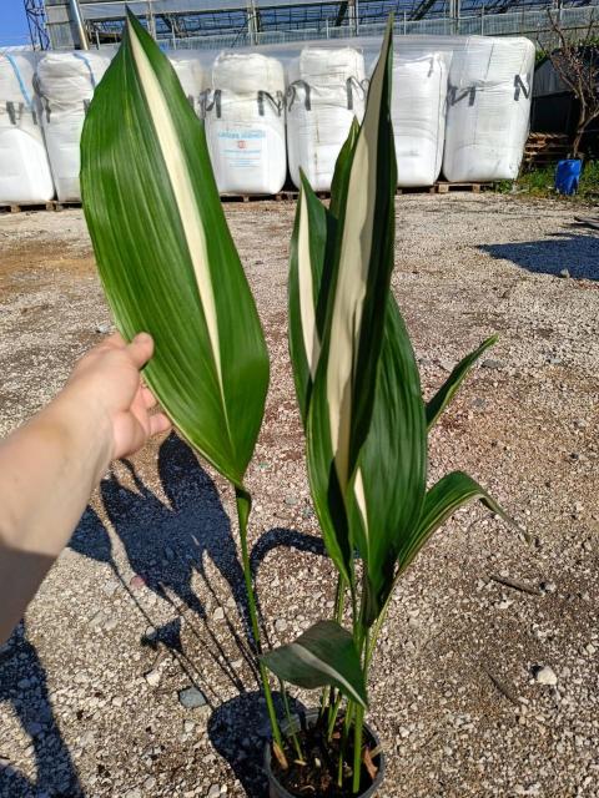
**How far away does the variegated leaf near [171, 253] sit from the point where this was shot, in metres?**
The depth is 0.808m.

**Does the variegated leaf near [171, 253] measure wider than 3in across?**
Yes.

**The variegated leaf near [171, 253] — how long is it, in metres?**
Best guess, 0.463m.

